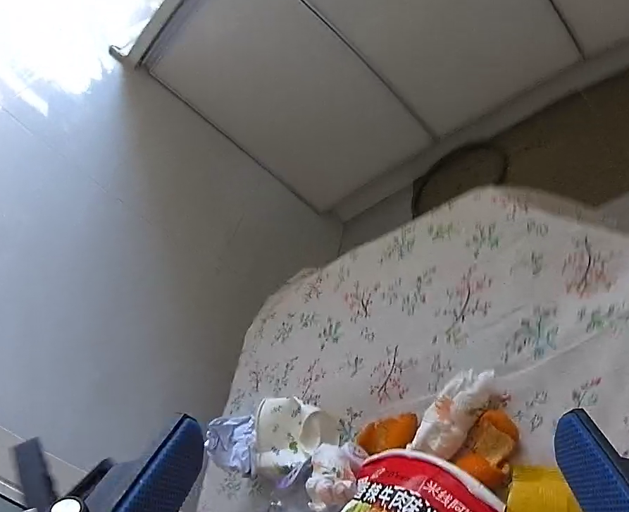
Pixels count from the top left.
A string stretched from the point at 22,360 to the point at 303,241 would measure 74.9 centimetres.
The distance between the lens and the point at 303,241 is 113.5 centimetres.
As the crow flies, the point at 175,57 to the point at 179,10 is 12.5 centimetres.
